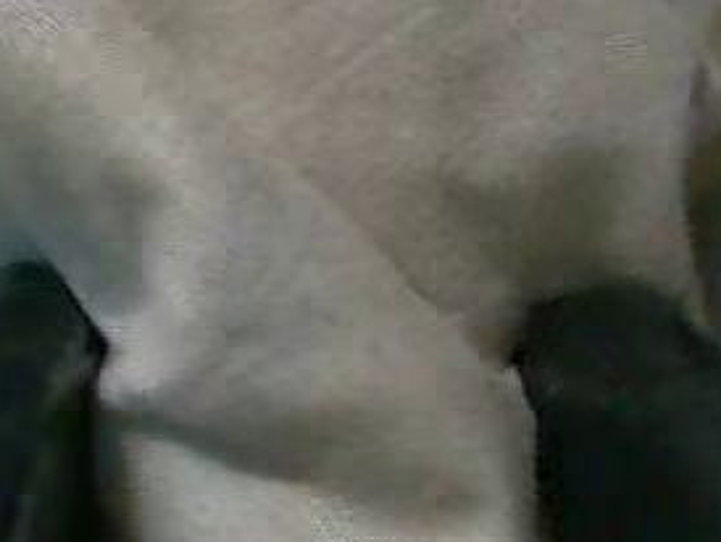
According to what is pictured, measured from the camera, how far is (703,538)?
67mm

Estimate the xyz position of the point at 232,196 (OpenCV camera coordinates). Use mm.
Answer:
(-9, -5, 73)

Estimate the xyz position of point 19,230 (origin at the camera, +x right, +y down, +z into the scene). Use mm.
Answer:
(-26, -3, 80)

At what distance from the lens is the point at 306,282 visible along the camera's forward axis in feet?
0.249

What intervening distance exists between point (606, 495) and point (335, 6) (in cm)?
3.9

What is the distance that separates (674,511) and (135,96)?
44 mm

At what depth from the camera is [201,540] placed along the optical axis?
83mm

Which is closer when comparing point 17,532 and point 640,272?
point 17,532

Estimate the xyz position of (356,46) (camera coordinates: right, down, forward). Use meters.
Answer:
(0.000, -0.016, 0.076)

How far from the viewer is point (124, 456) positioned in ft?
0.275

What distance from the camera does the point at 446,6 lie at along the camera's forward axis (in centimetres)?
7.7

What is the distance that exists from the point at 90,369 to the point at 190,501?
0.043 ft

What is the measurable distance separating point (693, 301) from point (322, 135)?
3.4 centimetres

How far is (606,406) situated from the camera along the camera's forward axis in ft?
0.249

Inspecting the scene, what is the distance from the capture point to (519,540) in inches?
3.22

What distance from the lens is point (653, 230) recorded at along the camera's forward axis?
0.086m

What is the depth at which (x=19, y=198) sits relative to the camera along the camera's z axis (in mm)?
77
